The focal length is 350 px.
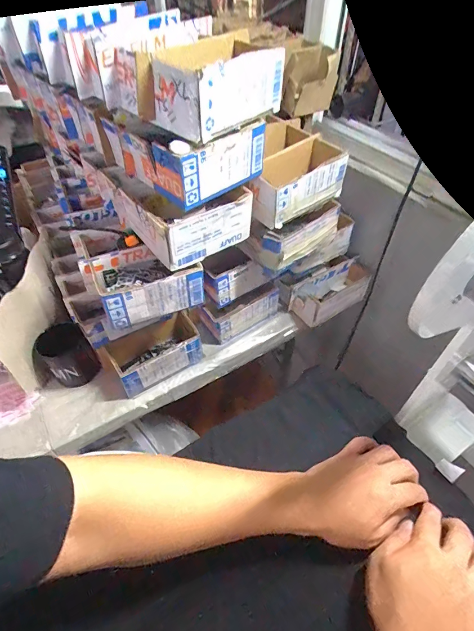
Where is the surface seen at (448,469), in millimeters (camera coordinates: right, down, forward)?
(256, 186, 424)

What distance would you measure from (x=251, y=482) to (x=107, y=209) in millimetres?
503

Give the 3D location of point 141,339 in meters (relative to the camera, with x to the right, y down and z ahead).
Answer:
(-0.185, 0.047, 0.675)

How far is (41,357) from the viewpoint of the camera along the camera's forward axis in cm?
63.4

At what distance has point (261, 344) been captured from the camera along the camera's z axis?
0.733m

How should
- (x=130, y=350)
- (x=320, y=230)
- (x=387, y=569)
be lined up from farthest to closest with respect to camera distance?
(x=130, y=350)
(x=320, y=230)
(x=387, y=569)

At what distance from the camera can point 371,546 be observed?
13.81 inches

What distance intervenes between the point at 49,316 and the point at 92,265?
0.155 metres

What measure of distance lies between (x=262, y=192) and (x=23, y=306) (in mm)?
455

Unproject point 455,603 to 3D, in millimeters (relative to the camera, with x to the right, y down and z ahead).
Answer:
(186, 246, 299)

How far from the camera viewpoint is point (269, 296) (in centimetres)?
71.2

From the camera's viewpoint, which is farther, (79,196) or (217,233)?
(79,196)

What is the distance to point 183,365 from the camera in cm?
66.9

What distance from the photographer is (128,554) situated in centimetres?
28.0

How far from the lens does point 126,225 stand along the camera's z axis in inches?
22.35

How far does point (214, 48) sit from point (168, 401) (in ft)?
1.842

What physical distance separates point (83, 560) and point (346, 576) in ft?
0.859

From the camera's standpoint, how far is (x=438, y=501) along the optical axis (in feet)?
1.342

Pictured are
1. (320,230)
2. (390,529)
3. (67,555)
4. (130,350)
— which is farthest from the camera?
(130,350)

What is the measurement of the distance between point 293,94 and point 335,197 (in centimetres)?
21.0

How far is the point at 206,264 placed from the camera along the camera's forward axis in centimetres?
67.2

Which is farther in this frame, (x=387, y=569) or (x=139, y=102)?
(x=139, y=102)

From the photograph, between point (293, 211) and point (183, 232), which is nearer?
point (183, 232)
